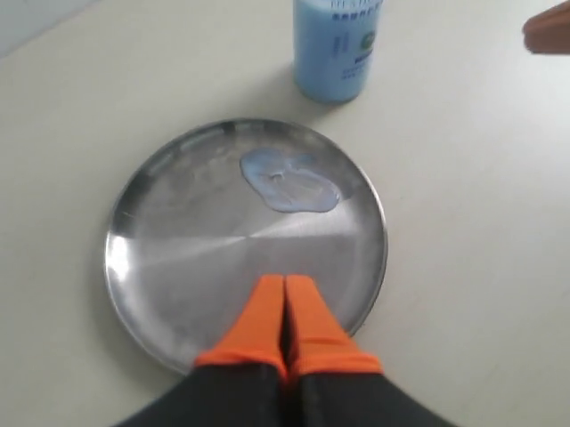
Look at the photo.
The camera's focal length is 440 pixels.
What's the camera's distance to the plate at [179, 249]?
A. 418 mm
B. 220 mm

A. 418 mm

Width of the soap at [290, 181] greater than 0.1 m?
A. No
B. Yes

A. No

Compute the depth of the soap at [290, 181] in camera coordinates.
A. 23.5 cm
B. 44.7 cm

B. 44.7 cm

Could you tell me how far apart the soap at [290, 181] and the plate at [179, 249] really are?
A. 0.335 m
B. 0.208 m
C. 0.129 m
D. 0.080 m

C. 0.129 m

